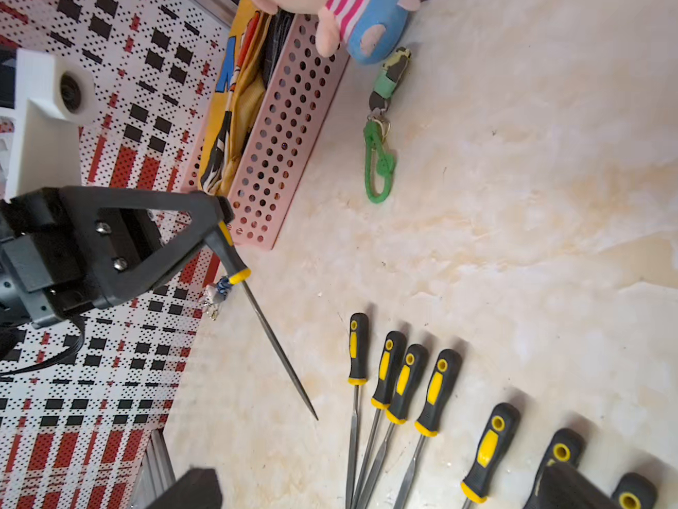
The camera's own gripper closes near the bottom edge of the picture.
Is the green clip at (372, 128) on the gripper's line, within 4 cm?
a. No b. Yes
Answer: a. No
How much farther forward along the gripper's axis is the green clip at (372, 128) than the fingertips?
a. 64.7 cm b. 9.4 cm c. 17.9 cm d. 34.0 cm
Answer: d. 34.0 cm
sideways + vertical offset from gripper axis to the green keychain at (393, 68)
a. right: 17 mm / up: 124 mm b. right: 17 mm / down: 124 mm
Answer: a. right: 17 mm / up: 124 mm
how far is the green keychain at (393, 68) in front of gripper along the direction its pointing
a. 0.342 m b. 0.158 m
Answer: a. 0.342 m
